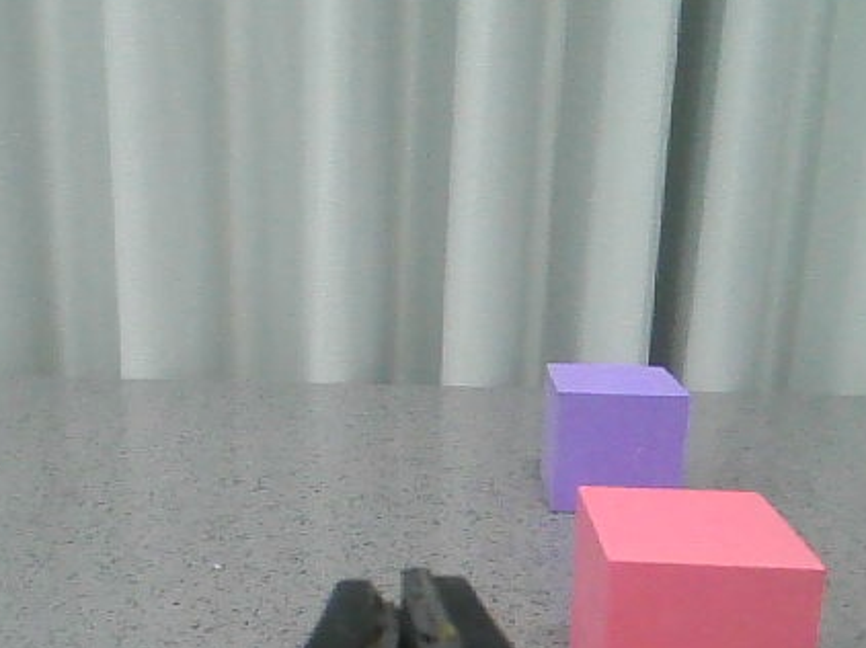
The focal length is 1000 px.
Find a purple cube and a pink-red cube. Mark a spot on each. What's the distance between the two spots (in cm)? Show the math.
Purple cube: pixel (614, 419), depth ≈ 46.9 cm
Pink-red cube: pixel (696, 585), depth ≈ 28.1 cm
Offset across the image ≈ 4.9 cm
Depth offset = 46.9 - 28.1 = 18.8 cm
Distance = √(offset across the image² + depth offset²) = √(4.9² + 18.8²) = 19.4 cm
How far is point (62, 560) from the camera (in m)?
0.417
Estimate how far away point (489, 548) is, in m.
0.437
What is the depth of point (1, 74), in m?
0.694
